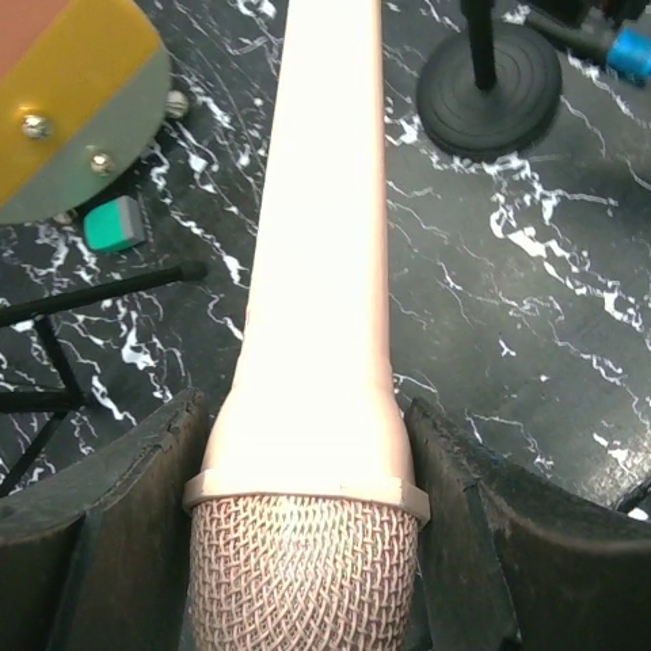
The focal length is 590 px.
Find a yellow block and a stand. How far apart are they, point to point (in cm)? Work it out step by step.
Yellow block: pixel (99, 41), depth ≈ 42.7 cm
Stand: pixel (491, 73), depth ≈ 43.8 cm
Gap across the image ≈ 29.1 cm
Depth gap = 43.8 − 42.7 = 1.1 cm
Total distance = √(gap across the image² + depth gap²) = √(29.1² + 1.1²) = 29.1 cm
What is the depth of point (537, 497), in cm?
8.1
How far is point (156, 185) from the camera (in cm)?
56.5
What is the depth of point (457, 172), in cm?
47.5
